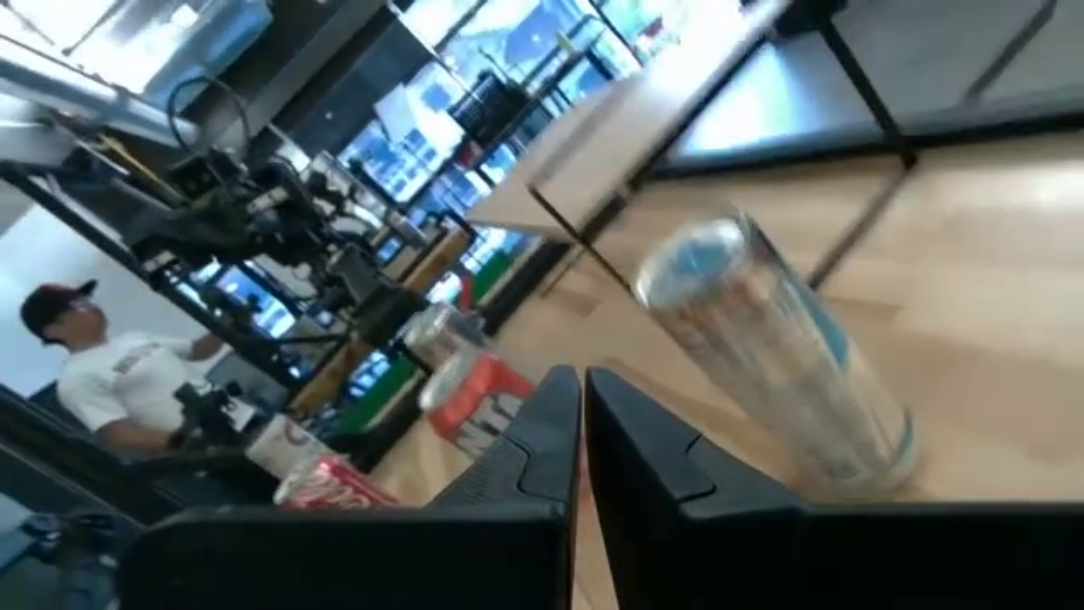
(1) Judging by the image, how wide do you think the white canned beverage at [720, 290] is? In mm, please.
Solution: 47 mm
